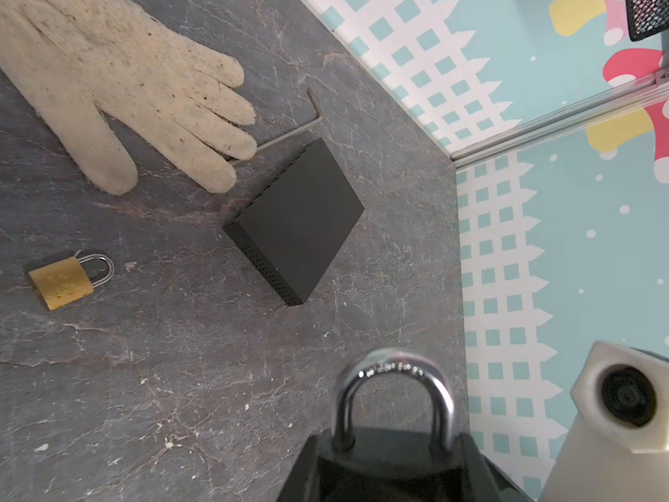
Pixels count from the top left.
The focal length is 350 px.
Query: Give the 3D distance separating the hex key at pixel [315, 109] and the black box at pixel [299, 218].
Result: 6.4 in.
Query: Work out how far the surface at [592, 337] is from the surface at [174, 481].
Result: 24.3 in.
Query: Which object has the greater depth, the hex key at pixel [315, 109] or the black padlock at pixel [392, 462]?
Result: The hex key.
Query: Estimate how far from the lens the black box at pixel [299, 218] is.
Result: 14.8 in.
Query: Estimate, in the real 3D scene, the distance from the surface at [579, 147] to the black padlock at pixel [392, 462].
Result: 30.4 in.
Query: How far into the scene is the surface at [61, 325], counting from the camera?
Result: 9.9 in.
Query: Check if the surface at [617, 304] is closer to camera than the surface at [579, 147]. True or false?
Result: True.
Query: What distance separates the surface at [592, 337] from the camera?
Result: 21.4 in.
